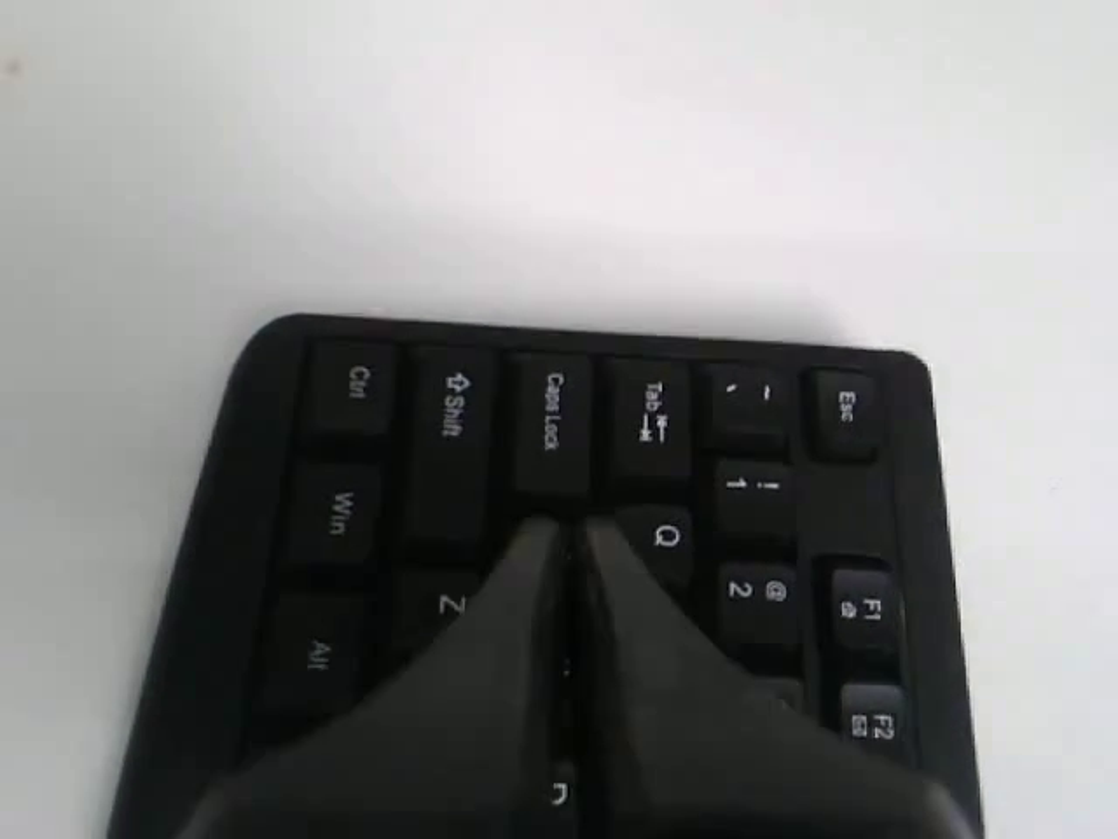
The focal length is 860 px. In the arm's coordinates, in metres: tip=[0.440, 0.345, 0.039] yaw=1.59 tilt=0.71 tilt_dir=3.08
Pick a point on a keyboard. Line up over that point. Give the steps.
Keyboard: at (766, 472)
Going straight down, the gripper lands at: (540, 646)
Error right in the image ≈ 0.040 m
Error up in the image ≈ 0.031 m
Image right, in the arm's axes = (cos(yaw), sin(yaw)) = (cos(1.59), sin(1.59)) = (-0.019, 1.000)
Image up, in the arm's axes = (-sin(yaw), cos(yaw)) = (-1.000, -0.019)
Move = error right × image right + error up × image up = 0.040 × (-0.019, 1.000) + 0.031 × (-1.000, -0.019) = (-0.032, 0.039) m
New position = tip + move = (0.440, 0.345) + (-0.032, 0.039) = (0.408, 0.384) m
Length of the move = √((-0.032)² + 0.039²) = 0.050 m
Already lined up (within 0.02 m)? 0.050 ≥ 0.02, so no
